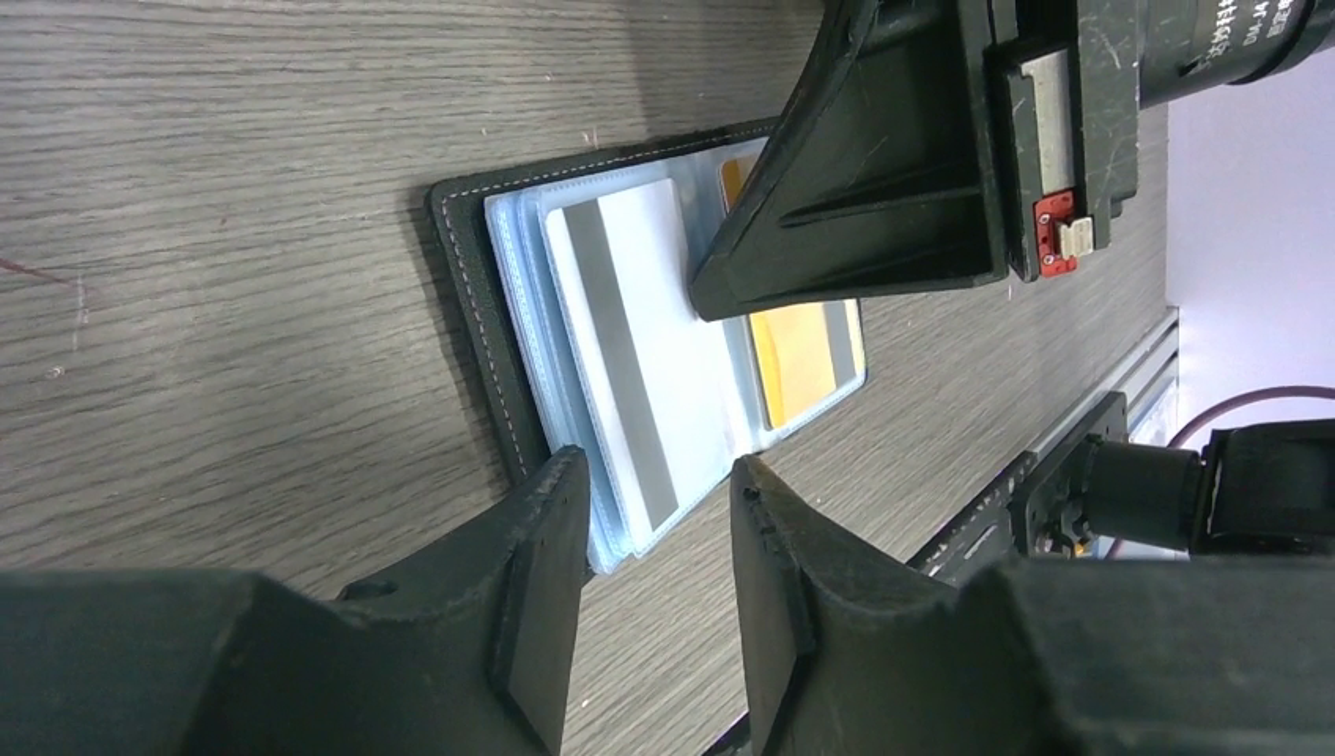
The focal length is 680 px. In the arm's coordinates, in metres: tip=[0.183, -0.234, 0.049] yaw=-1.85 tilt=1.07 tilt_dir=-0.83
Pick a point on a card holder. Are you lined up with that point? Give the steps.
Card holder: at (624, 378)
Spot straight below the gripper: (558, 448)
Offset right in the image ≈ 0.013 m
Offset up in the image ≈ 0.017 m
Image right, in the arm's axes = (cos(yaw), sin(yaw)) = (cos(-1.85), sin(-1.85)) = (-0.276, -0.961)
Image up, in the arm's axes = (-sin(yaw), cos(yaw)) = (0.961, -0.276)
Move = offset right × image right + offset up × image up = 0.013 × (-0.276, -0.961) + 0.017 × (0.961, -0.276) = (0.013, -0.017) m
Goal = tip + move = (0.183, -0.234) + (0.013, -0.017) = (0.196, -0.251) m
Distance to move = √(0.013² + (-0.017)²) = 0.021 m
Lined up (within 0.02 m)? 0.021 ≥ 0.02, so no
